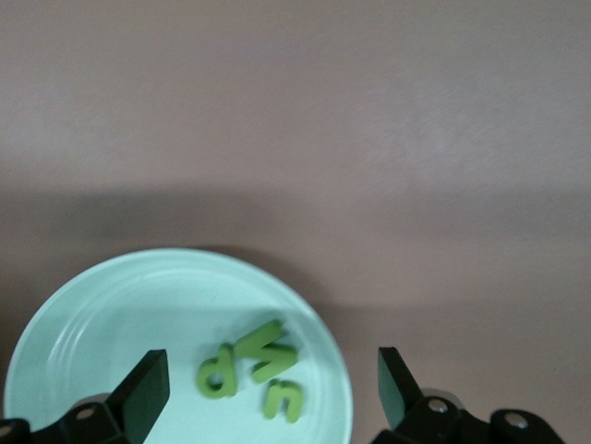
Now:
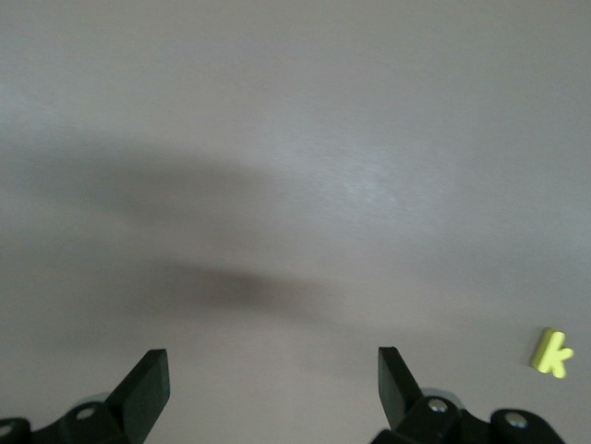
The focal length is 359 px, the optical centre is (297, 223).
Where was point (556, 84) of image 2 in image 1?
out of view
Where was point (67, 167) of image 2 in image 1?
[542, 34]
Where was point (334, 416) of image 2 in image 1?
out of view
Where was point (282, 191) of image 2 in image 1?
out of view
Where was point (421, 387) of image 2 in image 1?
on the gripper
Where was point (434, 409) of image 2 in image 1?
on the gripper
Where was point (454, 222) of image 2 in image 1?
out of view
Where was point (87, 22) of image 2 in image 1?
out of view
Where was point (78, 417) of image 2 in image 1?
on the gripper
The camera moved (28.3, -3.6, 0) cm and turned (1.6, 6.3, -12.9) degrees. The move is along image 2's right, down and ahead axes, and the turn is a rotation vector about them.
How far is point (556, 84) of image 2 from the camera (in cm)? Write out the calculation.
Same point in image 1: out of view, so can't triangulate
Estimated depth ≈ 24.5 cm
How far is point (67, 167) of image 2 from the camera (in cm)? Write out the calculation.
Same point in image 1: (542, 34)
Lens distortion: small
Without the rotation = (542, 34) rotated by (-1.6, -6.3, 12.9) degrees = (517, 109)
Parallax in x = 517 - 67 = 450 px
Pixels from centre = 517 - 297 = 220 px
Depth = (focal length * move right - pixels from centre * move ahead) / parallax = (359 * 28.3 - 220 * 0) / 450 = (10159.7 - 0) / 450 = 10159.7 / 450 = 22.6 cm
